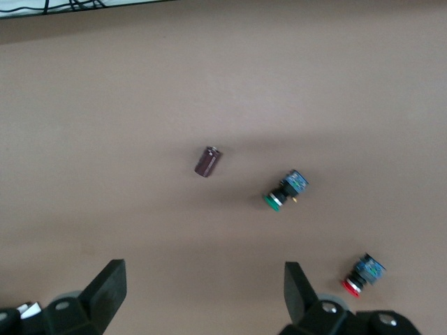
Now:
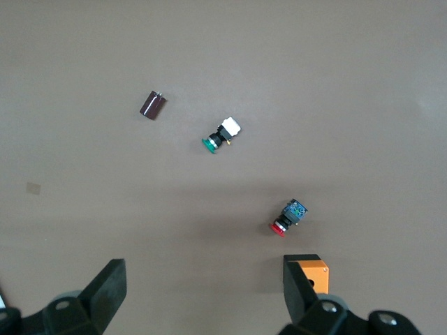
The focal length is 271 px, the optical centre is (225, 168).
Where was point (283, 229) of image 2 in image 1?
[358, 289]
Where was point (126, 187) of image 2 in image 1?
[182, 246]
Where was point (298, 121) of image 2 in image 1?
[372, 169]
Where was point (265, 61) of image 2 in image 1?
[332, 104]
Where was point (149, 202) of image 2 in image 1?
[207, 260]
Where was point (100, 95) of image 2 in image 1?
[149, 151]
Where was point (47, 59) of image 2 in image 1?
[91, 117]
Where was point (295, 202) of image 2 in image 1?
[371, 259]
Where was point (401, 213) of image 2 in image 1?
out of view
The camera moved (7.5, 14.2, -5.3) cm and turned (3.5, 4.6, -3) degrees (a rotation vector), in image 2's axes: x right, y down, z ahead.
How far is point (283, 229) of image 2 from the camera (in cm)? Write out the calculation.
Same point in image 1: (358, 289)
Lens distortion: small
Without the rotation = (358, 289) rotated by (-3.5, -4.6, 3) degrees = (329, 311)
Disparity in y = 311 - 229 = 82 px
Pixels from centre = 311 - 168 = 143 px
Depth = (focal length · move down - pixels from centre · move ahead) / disparity = (271 · 14.2 - 143 · (-5.3)) / 82 = (3848.2 - (-757.9)) / 82 = 4606.1 / 82 = 56.2 cm
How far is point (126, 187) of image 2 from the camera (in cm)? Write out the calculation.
Same point in image 1: (182, 246)
Lens distortion: small
Without the rotation = (182, 246) rotated by (-3.5, -4.6, 3) degrees = (154, 263)
Disparity in y = 263 - 187 = 76 px
Pixels from centre = 263 - 168 = 95 px
Depth = (focal length · move down - pixels from centre · move ahead) / disparity = (271 · 14.2 - 95 · (-5.3)) / 76 = (3848.2 - (-503.5)) / 76 = 4351.7 / 76 = 57.3 cm
